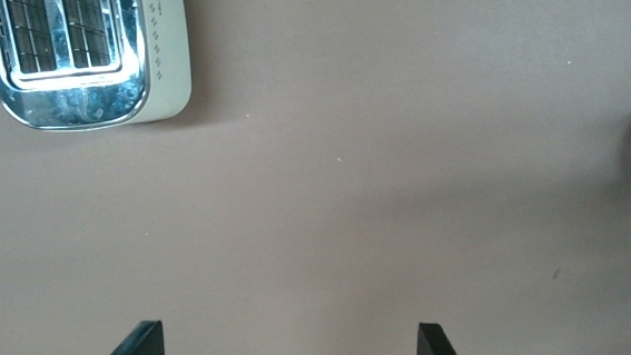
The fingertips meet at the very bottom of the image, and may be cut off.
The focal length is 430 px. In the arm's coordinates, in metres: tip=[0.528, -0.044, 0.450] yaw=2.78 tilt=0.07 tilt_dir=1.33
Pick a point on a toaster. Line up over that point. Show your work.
Toaster: at (69, 19)
Where the gripper would land: (307, 180)
Error right in the image ≈ -0.220 m
Error up in the image ≈ 0.187 m
Image right, in the arm's axes = (cos(yaw), sin(yaw)) = (cos(2.78), sin(2.78)) = (-0.935, 0.354)
Image up, in the arm's axes = (-sin(yaw), cos(yaw)) = (-0.354, -0.935)
Move = error right · image right + error up · image up = -0.220 · (-0.935, 0.354) + 0.187 · (-0.354, -0.935) = (0.140, -0.253) m
New position = tip + move = (0.528, -0.044) + (0.140, -0.253) = (0.668, -0.297) m
Length of the move = √(0.140² + (-0.253)²) = 0.289 m
Lined up before moving (within 0.02 m)? 0.289 ≥ 0.02, so no
